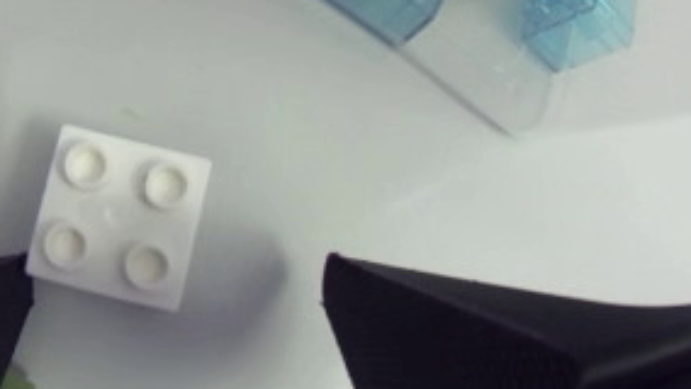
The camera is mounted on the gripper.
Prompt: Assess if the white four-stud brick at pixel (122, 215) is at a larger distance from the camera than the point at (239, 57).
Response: No.

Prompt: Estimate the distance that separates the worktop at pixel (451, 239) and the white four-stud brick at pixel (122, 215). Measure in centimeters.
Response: Approximately 9 centimeters.

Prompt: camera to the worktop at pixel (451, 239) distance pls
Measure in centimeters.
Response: Approximately 15 centimeters.

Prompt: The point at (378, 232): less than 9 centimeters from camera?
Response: No.

